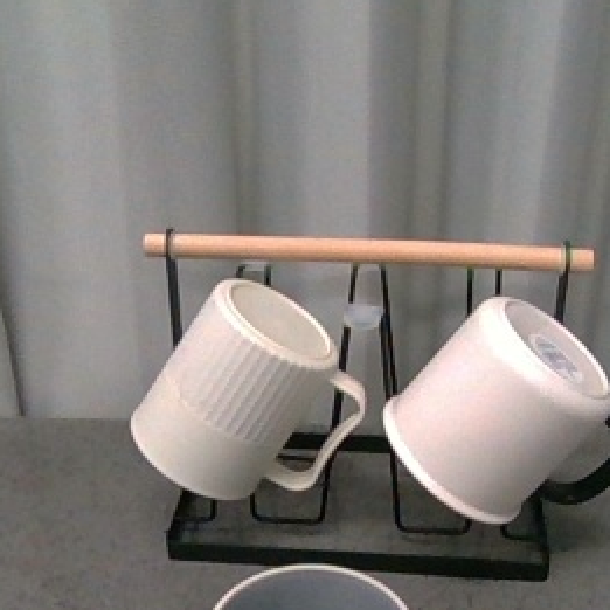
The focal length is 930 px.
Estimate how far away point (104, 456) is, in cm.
66.0
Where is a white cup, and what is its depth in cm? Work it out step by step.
Position in the image: (230, 398)
Edges: (196, 491), (312, 318)
Apparent size = sqrt((312 - 196)**2 + (491 - 318)**2) = 208 px
Actual size ~ 11.5 cm
Depth = focal length * actual size / apparent size = 930 * 11.5 / 208 = 51.4 cm
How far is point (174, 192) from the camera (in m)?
0.616
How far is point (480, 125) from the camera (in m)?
0.616
